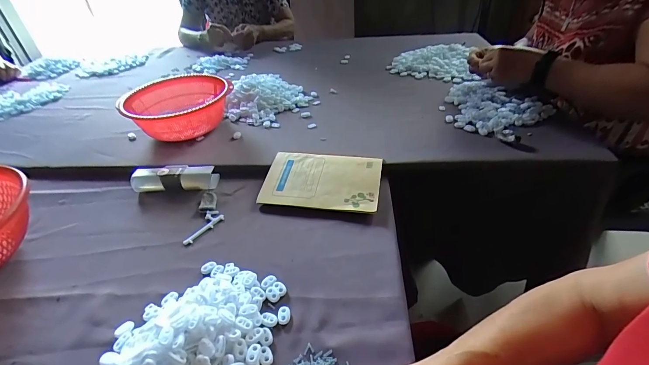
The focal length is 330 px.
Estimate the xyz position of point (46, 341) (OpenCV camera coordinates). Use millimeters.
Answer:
(-349, 200, 414)

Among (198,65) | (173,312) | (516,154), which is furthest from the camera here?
(198,65)

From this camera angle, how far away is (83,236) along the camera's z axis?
1.875 feet

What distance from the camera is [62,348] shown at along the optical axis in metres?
0.405

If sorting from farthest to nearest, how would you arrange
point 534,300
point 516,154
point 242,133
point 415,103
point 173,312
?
point 415,103 → point 242,133 → point 516,154 → point 173,312 → point 534,300

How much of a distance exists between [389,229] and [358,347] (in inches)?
7.58

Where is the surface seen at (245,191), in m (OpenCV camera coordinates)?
(-0.149, 0.018, 0.620)

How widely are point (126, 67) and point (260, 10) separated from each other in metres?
0.667

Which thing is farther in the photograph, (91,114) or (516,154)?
(91,114)

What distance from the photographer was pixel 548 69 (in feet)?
2.218

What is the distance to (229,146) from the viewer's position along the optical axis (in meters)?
0.756

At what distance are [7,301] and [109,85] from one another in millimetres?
909

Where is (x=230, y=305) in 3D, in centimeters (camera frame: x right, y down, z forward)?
(-11.7, 15.3, 41.0)

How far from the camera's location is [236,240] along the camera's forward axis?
0.524 metres

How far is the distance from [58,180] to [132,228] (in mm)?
277

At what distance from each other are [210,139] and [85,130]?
38.7 centimetres

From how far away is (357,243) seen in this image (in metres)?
0.502

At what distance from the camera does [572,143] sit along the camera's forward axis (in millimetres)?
633

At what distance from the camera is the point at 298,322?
406mm

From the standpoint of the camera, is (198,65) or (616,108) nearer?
(616,108)

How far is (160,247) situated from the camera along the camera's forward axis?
53.0 centimetres

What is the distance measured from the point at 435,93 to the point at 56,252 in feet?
2.999

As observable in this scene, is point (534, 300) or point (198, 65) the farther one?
point (198, 65)
